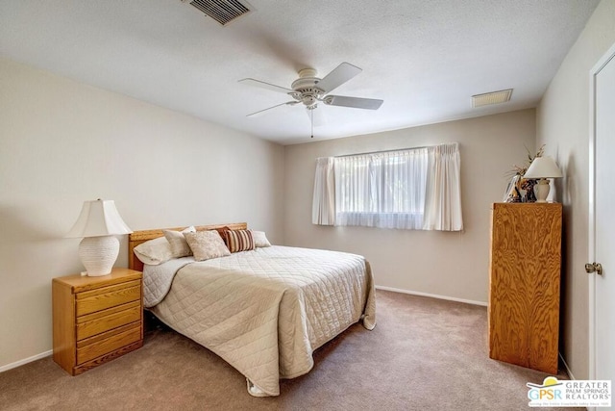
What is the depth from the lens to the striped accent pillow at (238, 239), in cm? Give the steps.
Edge pixels: (224, 241), (254, 241)
Actual span parallel to the image plane ≈ 37.8 cm
Span in the image = 254 − 224 = 30 px
Focal length ≈ 270 px
Depth = focal length × actual span / span in the image = 270 × 37.8 / 30 = 340.2 cm
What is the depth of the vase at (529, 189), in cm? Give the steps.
Edge pixels: (529, 178), (529, 202)
Actual span parallel to the image plane ≈ 20.8 cm
Span in the image = 202 − 178 = 24 px
Depth = focal length × actual span / span in the image = 270 × 20.8 / 24 = 234.0 cm
